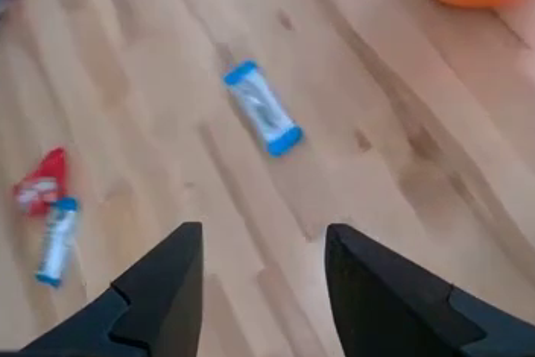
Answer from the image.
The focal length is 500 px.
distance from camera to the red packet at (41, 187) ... 0.528m
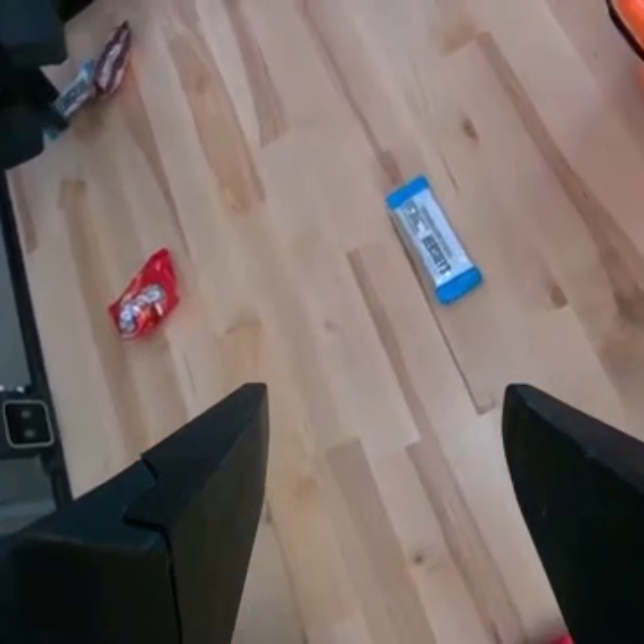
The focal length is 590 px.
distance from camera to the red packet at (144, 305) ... 0.513m
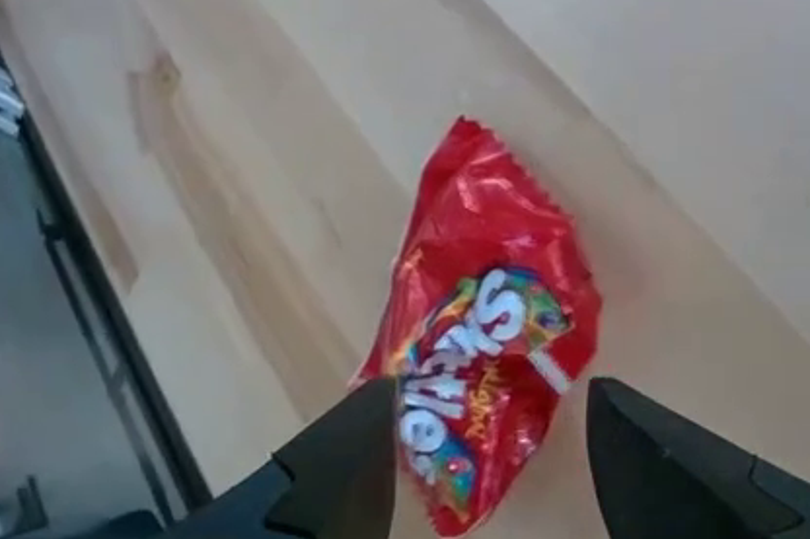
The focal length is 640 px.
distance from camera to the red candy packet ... 0.128m
